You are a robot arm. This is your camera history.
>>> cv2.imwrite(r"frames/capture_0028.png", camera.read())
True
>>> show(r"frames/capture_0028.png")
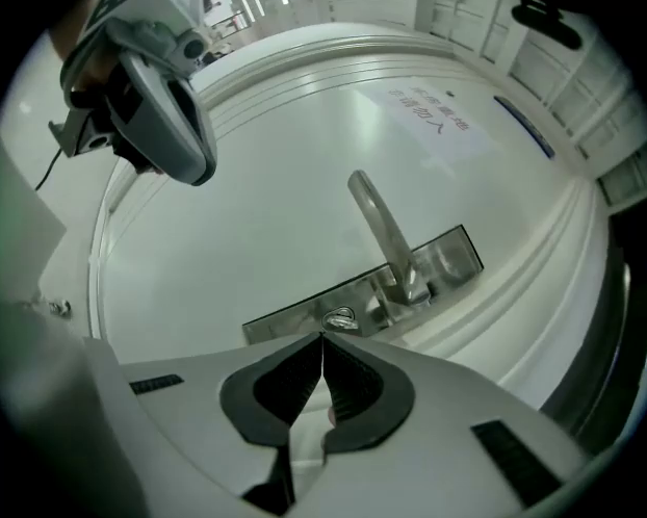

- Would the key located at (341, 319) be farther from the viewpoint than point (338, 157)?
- No.
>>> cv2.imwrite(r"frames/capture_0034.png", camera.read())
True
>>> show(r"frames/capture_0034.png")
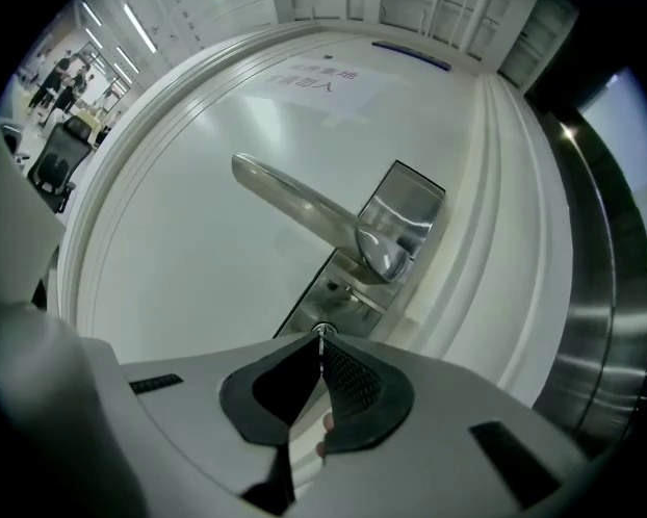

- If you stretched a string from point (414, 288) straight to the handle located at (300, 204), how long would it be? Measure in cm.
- Close to 12.3 cm.
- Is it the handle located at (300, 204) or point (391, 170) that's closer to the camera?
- The handle located at (300, 204) is nearer.
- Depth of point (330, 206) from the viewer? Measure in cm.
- Looks like 8.3 cm.
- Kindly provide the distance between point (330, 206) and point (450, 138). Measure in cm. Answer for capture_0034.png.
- Straight line: 25.3 cm.
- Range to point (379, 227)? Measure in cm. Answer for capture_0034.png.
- The depth is 14.3 cm.
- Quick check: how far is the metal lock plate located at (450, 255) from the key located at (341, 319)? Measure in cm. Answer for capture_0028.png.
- About 15.9 cm, straight-line.
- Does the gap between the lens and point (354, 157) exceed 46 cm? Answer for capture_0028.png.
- No.
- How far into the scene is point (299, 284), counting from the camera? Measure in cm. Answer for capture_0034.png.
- Maybe 14.3 cm.
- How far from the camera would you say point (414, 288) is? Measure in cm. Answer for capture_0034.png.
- I'd estimate 13.3 cm.
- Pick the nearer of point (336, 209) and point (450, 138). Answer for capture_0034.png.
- Point (336, 209), it seems.
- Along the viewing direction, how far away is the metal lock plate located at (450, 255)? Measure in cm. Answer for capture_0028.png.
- Roughly 16.9 cm from the viewpoint.
